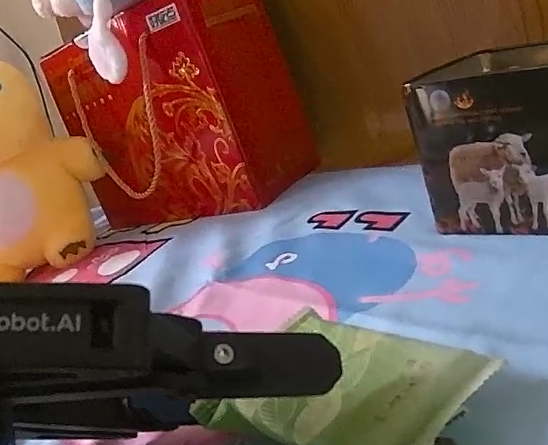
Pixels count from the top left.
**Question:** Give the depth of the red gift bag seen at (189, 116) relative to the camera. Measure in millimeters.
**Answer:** ~455 millimetres

